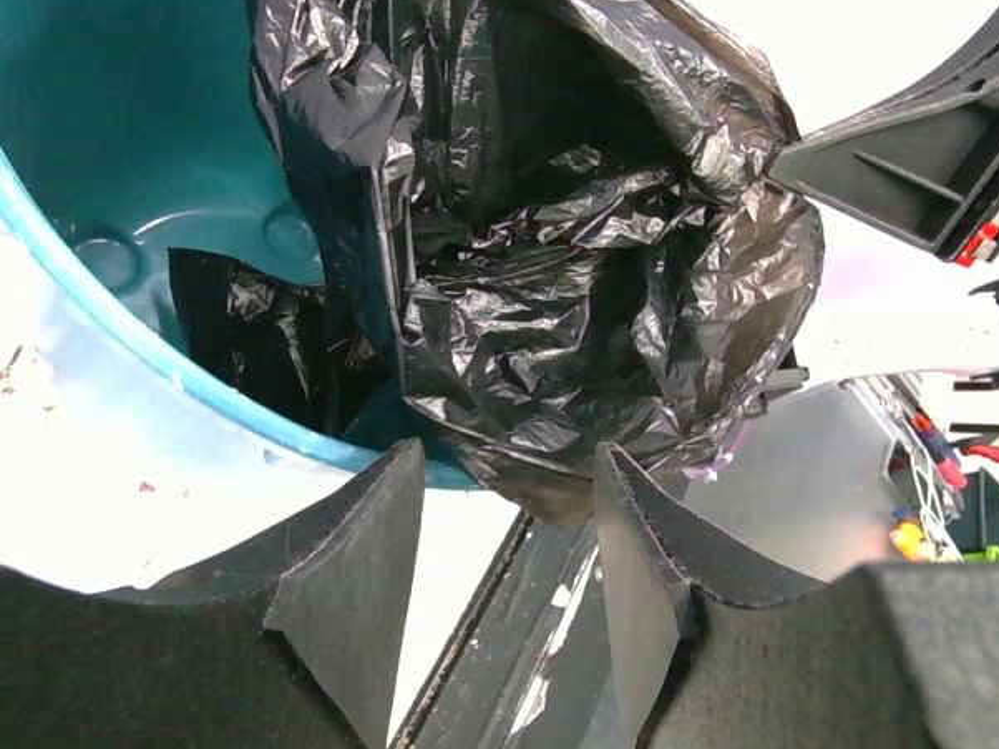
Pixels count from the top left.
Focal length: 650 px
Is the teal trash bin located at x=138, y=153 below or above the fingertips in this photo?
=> above
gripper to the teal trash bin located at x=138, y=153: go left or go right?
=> left
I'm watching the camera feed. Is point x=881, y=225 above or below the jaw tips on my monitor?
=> above
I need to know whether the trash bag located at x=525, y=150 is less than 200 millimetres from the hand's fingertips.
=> yep
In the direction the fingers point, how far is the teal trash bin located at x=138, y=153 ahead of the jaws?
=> 23.6 centimetres
